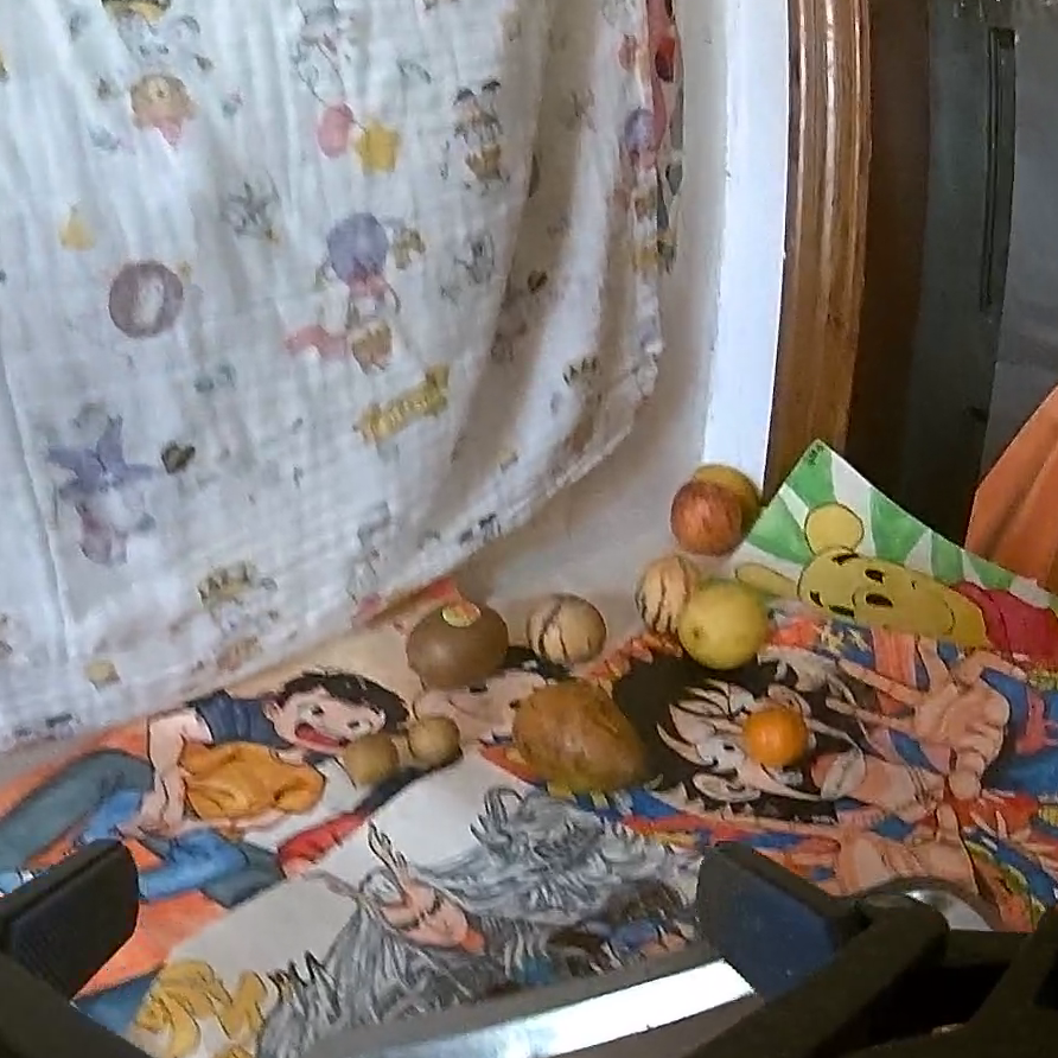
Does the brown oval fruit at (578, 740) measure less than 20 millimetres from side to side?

no

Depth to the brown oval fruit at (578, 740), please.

Looks like 42.0 centimetres.

